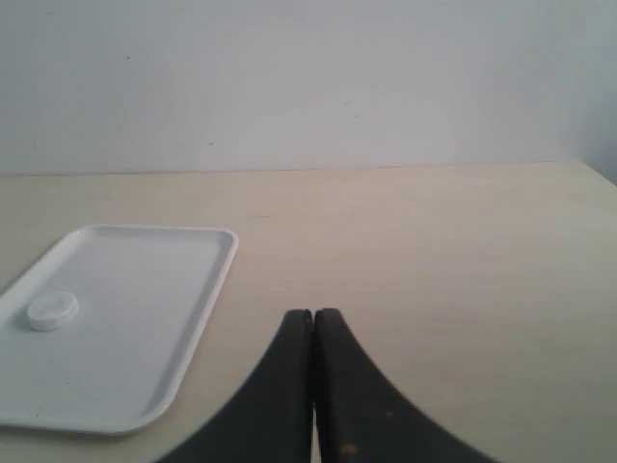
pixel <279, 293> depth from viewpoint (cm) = 45
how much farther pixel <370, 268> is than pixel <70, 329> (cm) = 7
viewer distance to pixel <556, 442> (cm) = 31
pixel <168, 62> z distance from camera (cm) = 62
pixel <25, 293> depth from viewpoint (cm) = 45
